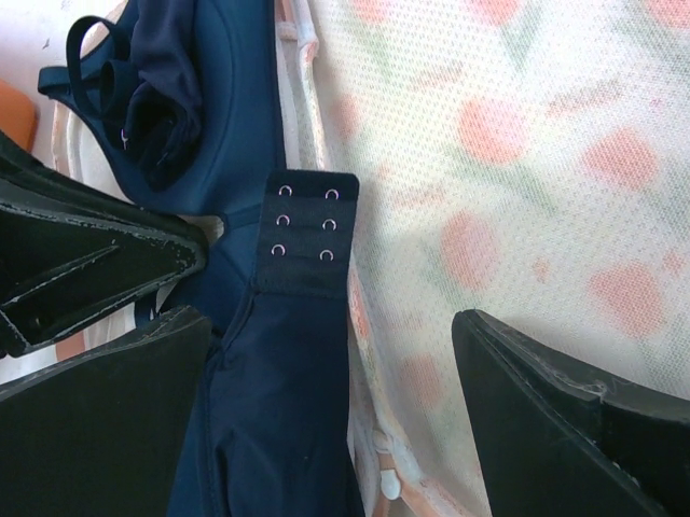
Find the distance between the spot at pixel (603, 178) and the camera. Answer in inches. 5.9
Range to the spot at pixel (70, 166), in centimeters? 32.0
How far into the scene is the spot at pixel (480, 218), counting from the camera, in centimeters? 17.1
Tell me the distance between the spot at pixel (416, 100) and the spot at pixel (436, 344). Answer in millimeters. 97
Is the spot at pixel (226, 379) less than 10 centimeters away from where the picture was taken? no
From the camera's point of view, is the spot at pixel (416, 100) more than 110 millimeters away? yes
